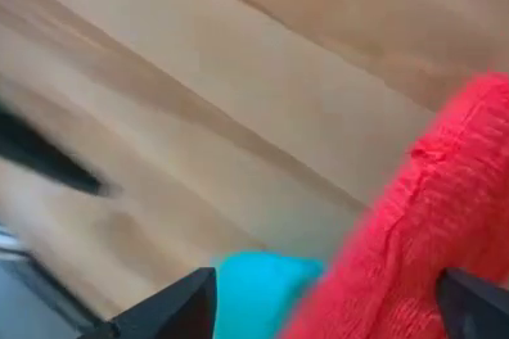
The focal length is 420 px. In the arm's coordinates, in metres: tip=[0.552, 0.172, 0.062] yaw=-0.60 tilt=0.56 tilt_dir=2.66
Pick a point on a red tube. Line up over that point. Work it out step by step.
Red tube: at (444, 247)
Going straight down, the gripper lands at: (360, 271)
Gap right in the image ≈ 0.019 m
Gap up in the image ≈ 0.008 m
Image right, in the arm's axes = (cos(yaw), sin(yaw)) = (cos(-0.60), sin(-0.60)) = (0.825, -0.565)
Image up, in the arm's axes = (-sin(yaw), cos(yaw)) = (0.565, 0.825)
Move = gap right × image right + gap up × image up = 0.019 × (0.825, -0.565) + 0.008 × (0.565, 0.825) = (0.020, -0.004) m
Goal = tip + move = (0.552, 0.172) + (0.020, -0.004) = (0.572, 0.168) m
Distance to move = √(0.020² + (-0.004)²) = 0.02040 m
Already lined up (within 0.02 m)? 0.02040 ≥ 0.02, so no
